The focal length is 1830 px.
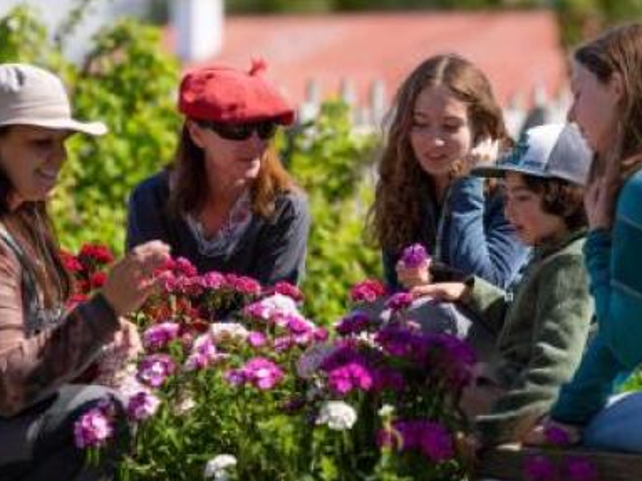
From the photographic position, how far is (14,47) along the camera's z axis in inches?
331

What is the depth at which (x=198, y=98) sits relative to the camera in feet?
18.5

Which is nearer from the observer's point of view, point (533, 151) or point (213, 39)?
point (533, 151)

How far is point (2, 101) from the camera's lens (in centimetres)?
437

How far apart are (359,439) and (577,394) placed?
0.54 m

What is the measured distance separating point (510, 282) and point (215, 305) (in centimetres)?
97

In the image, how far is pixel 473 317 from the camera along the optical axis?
4683 millimetres

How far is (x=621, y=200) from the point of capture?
3940 mm

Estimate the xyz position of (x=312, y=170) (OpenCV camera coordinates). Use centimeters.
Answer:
(-4, -32, 833)

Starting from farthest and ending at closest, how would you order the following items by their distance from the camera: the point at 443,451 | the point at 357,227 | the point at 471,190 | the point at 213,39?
the point at 213,39
the point at 357,227
the point at 471,190
the point at 443,451

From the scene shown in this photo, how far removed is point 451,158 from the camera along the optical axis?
548 centimetres

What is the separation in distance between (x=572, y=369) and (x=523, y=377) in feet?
0.38

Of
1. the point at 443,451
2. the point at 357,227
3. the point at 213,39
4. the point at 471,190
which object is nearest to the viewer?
the point at 443,451

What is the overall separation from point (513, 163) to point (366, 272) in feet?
12.3

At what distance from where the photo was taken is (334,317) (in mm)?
7475

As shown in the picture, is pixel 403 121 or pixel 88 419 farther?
pixel 403 121

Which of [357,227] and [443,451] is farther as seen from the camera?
[357,227]

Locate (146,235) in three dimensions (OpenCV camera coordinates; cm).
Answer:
(-55, -2, 576)

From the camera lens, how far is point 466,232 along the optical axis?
5283 millimetres

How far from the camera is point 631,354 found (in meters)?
3.94

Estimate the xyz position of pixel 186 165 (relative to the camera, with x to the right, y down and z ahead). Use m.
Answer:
(-0.42, -0.24, 5.81)

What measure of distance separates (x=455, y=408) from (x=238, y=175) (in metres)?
1.77

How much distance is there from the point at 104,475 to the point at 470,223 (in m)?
1.44
